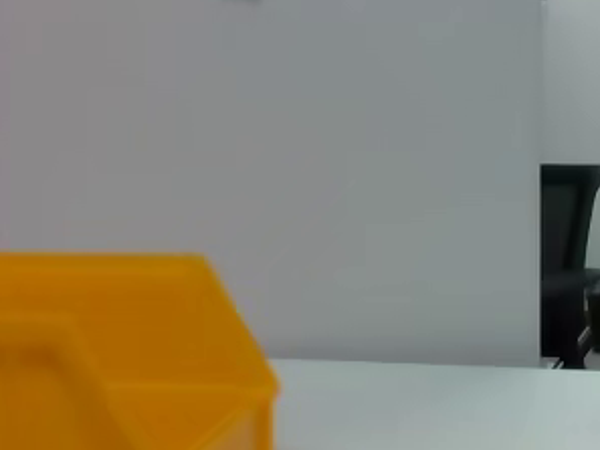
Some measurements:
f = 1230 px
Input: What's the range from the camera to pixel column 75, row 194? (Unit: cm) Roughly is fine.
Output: 89
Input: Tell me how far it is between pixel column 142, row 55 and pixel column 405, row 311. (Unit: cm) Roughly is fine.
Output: 25
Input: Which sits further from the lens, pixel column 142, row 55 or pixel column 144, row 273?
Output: pixel column 142, row 55
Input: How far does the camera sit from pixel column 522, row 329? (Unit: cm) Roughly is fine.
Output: 83
